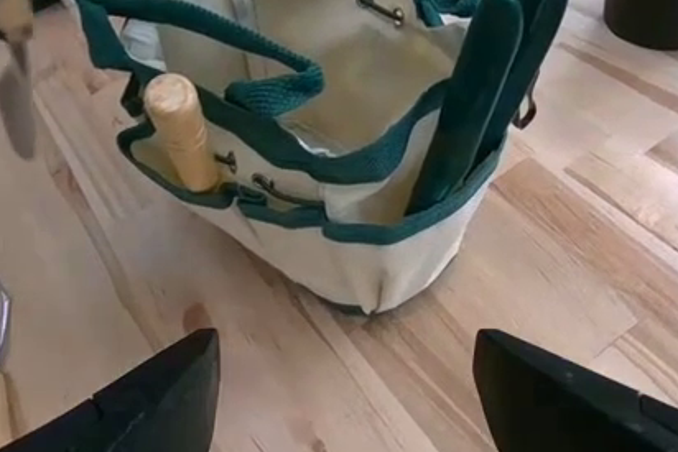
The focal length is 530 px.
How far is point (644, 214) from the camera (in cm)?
31.5
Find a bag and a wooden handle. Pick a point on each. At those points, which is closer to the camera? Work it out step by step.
Bag: pixel (313, 43), depth: about 28.6 cm
Wooden handle: pixel (170, 101), depth: about 18.8 cm
Compare the depths: 18.8 < 28.6
Answer: wooden handle
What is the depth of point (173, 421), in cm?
7.7
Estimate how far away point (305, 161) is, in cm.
19.6
